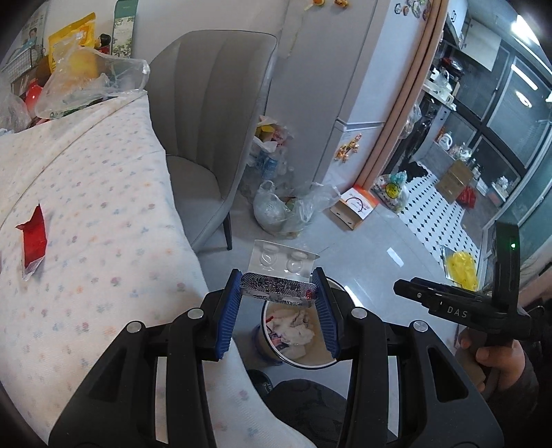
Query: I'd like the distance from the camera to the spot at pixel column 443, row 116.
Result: 156.8 centimetres
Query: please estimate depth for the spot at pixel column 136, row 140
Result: 23.7 centimetres
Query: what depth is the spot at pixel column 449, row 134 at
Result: 183.5 centimetres
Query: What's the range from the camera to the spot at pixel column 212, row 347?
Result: 6.4 centimetres
